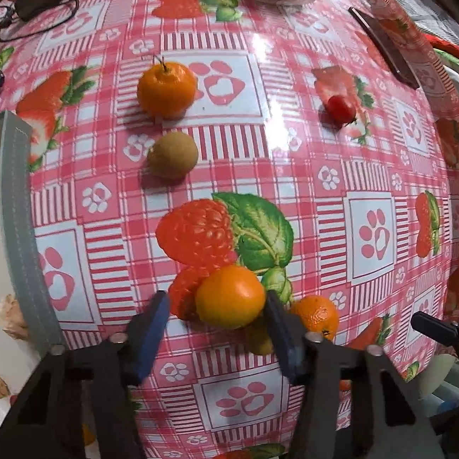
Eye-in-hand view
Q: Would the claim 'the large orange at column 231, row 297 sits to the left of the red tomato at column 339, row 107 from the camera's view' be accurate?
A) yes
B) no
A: A) yes
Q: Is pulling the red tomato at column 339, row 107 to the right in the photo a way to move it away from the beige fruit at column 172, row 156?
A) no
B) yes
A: B) yes
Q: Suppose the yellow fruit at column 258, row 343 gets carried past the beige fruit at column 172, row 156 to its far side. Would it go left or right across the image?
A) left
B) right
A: A) left
